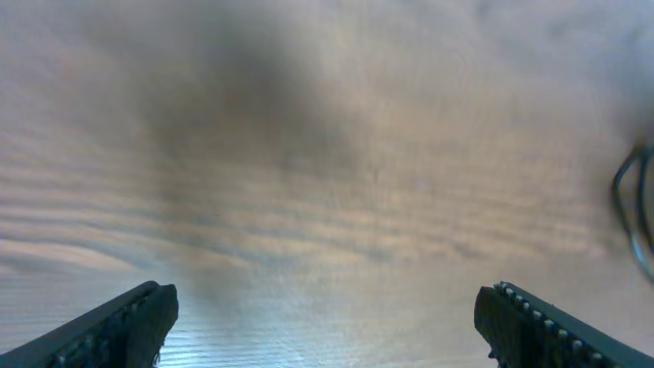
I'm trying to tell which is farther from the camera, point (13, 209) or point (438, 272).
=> Point (438, 272).
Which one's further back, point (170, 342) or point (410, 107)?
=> Point (410, 107).
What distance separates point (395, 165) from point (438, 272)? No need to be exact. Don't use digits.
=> Ten centimetres.
